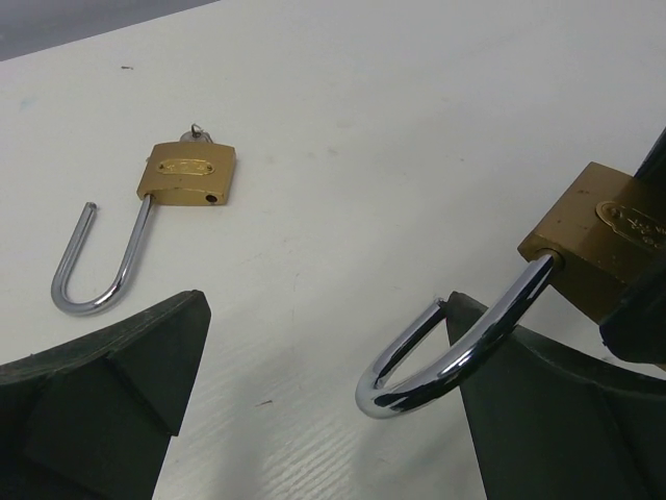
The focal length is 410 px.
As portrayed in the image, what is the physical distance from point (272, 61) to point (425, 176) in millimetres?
187

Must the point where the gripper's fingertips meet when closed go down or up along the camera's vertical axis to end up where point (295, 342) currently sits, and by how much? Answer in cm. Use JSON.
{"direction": "down", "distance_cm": 3.1}

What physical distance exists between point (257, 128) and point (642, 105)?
311mm

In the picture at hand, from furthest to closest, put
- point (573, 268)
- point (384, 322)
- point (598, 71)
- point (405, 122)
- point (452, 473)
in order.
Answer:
point (598, 71) > point (405, 122) > point (384, 322) > point (452, 473) > point (573, 268)

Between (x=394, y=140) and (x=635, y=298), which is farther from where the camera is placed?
(x=394, y=140)

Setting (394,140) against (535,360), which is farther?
(394,140)

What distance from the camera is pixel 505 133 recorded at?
1.016ft

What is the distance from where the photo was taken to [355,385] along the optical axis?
205 mm

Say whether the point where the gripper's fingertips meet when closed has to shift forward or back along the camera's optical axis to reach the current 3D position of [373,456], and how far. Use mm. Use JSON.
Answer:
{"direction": "forward", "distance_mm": 37}

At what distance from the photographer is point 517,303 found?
103 millimetres

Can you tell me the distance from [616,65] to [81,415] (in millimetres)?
457

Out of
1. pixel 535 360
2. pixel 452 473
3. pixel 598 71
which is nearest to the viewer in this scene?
pixel 535 360

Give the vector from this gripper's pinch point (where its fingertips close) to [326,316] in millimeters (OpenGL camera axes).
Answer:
(-2, -18, -77)

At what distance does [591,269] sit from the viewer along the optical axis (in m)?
0.10

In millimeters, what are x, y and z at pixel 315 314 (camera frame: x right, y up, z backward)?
(-12, -33, -227)

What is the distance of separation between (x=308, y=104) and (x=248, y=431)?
248mm

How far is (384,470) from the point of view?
183 mm

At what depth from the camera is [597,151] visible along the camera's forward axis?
298 millimetres

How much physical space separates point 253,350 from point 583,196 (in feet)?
0.55

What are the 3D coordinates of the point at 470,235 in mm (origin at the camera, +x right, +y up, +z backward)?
(84, 11, -256)

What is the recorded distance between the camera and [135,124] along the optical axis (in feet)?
1.05

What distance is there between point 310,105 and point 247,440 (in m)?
0.25

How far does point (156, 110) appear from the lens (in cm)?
32.8

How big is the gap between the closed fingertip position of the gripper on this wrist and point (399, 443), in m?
0.09

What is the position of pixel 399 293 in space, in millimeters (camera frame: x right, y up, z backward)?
(35, -22, -234)

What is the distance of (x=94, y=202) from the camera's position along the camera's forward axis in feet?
0.90

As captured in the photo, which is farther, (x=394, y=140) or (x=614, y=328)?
(x=394, y=140)
